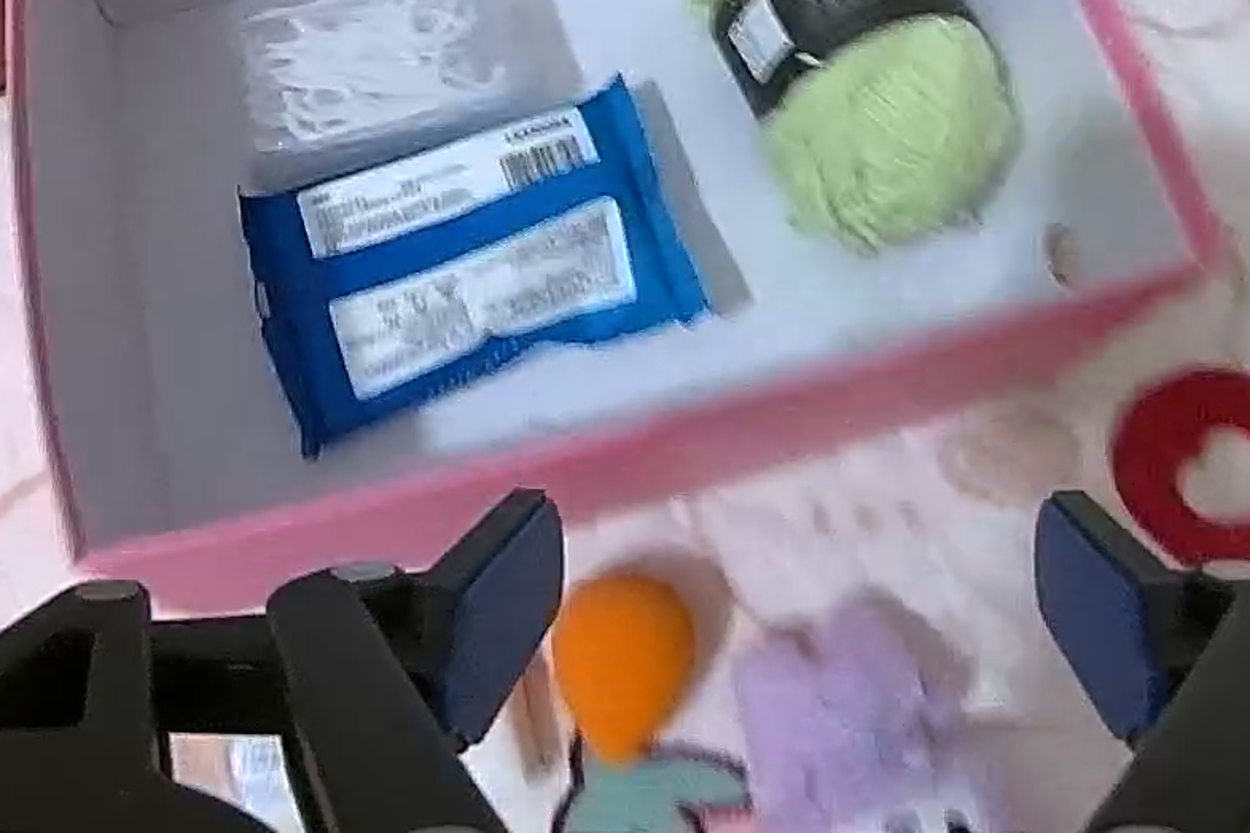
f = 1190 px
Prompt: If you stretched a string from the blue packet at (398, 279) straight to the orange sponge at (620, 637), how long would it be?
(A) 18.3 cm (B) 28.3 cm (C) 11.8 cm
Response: (C) 11.8 cm

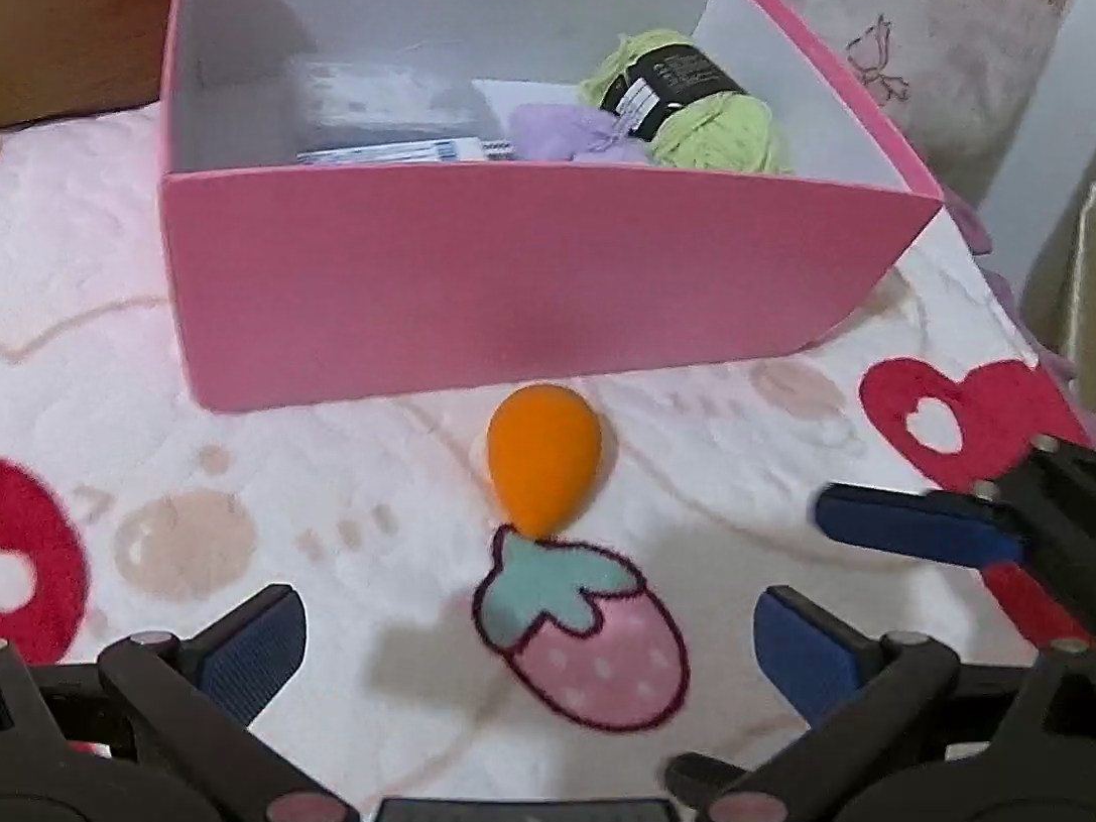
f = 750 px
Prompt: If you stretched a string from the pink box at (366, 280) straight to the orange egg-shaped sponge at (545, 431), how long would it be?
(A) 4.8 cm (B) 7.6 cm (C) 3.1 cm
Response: (B) 7.6 cm

